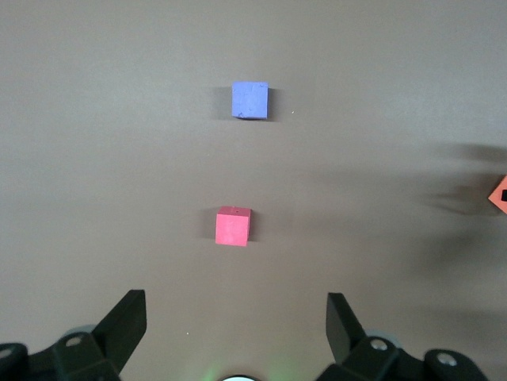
| true width of the red-pink cube at (234, 225) | 64 mm |
| estimated 3D distance, the purple-blue cube at (249, 101) to the red-pink cube at (234, 225) | 226 mm |
| the red-pink cube at (234, 225) depth value | 576 mm |
